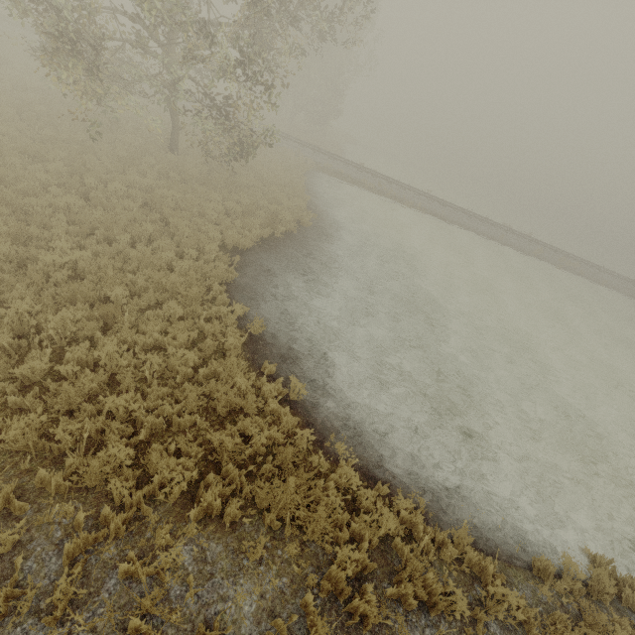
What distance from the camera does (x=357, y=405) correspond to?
8156 millimetres

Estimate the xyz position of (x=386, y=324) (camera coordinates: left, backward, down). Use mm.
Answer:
(-2555, -11766, 276)

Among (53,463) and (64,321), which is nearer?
(53,463)

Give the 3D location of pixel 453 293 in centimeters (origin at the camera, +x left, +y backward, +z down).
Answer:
(-719, -1673, -128)

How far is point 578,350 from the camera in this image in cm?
1702

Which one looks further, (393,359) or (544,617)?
(393,359)

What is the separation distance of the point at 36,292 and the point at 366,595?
859cm

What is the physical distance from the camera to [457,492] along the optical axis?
7195 mm

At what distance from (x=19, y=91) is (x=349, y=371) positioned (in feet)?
66.4

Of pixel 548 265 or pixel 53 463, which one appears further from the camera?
pixel 548 265

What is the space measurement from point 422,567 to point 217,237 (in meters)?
10.7

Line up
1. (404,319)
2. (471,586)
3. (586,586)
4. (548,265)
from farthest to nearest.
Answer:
1. (548,265)
2. (404,319)
3. (586,586)
4. (471,586)

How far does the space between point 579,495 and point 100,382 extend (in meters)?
12.2

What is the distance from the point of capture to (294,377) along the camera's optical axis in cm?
739

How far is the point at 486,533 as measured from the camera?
6633 mm

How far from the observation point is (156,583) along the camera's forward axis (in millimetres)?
4133

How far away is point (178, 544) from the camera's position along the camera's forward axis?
4.49m

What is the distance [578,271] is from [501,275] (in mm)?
14105

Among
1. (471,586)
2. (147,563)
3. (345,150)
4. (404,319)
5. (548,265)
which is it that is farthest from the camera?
(345,150)

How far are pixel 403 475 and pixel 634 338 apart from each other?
26470mm
